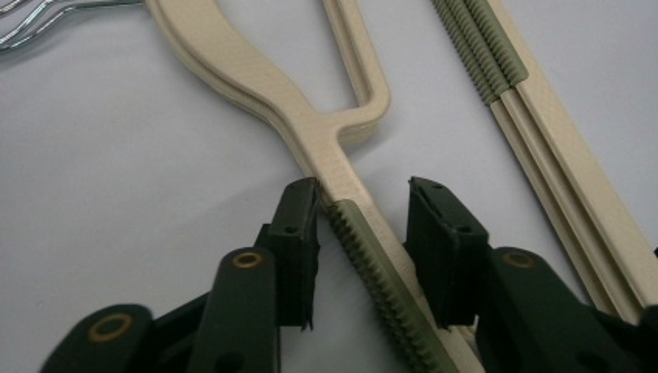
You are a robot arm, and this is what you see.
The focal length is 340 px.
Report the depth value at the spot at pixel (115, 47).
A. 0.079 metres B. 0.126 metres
B
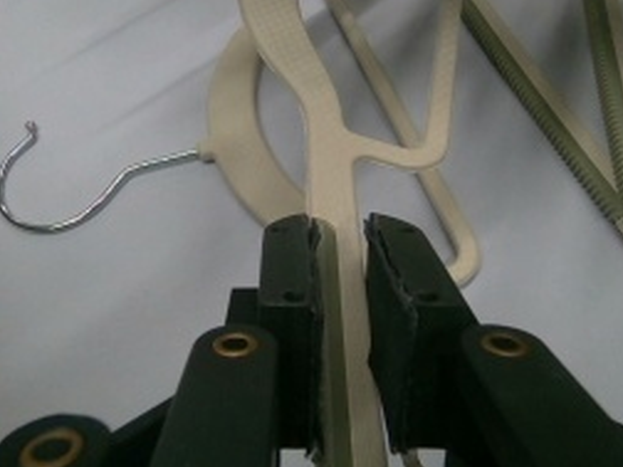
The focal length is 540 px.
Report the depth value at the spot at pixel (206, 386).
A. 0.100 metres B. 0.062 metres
B
